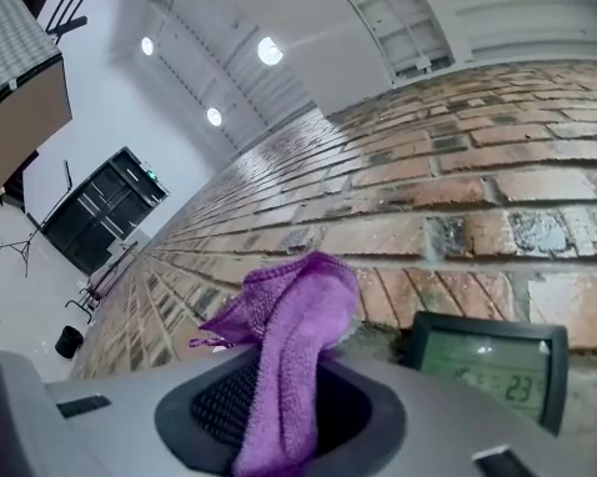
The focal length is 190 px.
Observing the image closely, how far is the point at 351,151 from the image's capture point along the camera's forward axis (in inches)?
14.88

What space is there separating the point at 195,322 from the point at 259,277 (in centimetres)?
21.7

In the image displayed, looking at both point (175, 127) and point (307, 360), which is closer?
point (307, 360)

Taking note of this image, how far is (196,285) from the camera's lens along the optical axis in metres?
0.328

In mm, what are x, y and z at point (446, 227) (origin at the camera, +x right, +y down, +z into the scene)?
(123, -10, 138)

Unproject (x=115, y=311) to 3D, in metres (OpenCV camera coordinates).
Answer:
(-1.038, 0.405, 0.746)

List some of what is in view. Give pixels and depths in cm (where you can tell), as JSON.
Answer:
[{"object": "control panel", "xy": [492, 372]}, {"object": "cloth", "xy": [287, 336], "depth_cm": 8.6}]

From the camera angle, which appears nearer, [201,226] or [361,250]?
[361,250]

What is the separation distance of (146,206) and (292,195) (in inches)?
218.27

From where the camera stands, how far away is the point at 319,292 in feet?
0.336

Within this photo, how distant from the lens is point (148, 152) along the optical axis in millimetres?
4041

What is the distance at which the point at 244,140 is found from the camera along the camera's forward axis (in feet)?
16.764

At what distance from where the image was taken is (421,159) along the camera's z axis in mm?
226

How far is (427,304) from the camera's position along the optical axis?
0.107 m

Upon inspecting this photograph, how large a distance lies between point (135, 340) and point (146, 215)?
17.487 feet

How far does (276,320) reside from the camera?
8.9 centimetres

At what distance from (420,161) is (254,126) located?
550.8 cm

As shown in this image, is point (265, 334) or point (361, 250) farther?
point (361, 250)
